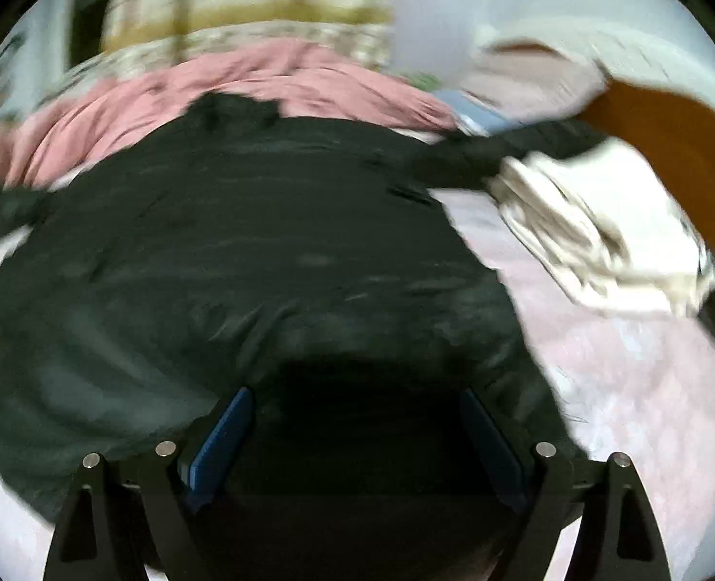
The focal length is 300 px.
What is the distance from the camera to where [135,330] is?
121 mm

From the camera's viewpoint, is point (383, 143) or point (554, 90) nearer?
point (383, 143)

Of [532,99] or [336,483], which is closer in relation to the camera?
[336,483]

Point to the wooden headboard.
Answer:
(671, 127)

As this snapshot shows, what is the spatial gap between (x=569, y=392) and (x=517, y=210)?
208mm

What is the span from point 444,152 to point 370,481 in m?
0.31

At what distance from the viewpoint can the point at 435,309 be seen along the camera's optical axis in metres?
0.16

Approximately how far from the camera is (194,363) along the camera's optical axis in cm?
11.7

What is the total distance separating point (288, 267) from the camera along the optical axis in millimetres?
180

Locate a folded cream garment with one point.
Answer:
(599,223)

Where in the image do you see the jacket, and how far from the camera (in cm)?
(261,233), 20.8 cm

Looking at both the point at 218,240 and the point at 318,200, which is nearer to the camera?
the point at 218,240

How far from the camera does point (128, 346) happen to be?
11.3 centimetres

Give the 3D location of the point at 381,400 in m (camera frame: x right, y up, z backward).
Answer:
(0.010, -0.046, -0.119)

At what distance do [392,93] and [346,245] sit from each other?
454 millimetres

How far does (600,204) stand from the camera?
219 mm

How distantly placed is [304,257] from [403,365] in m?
0.10

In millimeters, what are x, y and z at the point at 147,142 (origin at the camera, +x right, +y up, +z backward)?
(-350, 255, -358)

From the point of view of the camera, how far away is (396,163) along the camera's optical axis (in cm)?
31.5

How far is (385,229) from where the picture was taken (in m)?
0.23
